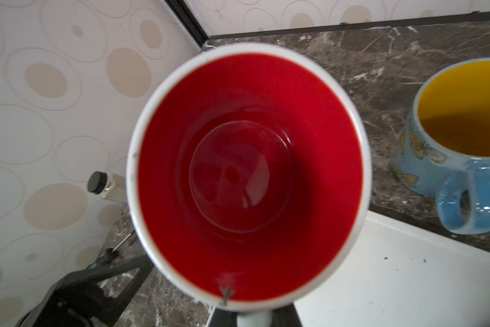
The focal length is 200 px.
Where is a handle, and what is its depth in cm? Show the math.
Position in the image: (481, 180)
Endpoints: (464, 171), (480, 233)
Span in pixels = √((480 − 464)² + (233 − 171)²) = 64 px
Real span ≈ 4.9 cm
Depth = focal length × real span / span in pixels = 200 × 4.9 / 64 = 15.3 cm
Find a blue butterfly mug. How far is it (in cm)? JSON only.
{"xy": [485, 86], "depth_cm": 17.7}
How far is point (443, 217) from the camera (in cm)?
20.7
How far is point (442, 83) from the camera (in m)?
0.18
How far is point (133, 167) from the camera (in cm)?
6.2
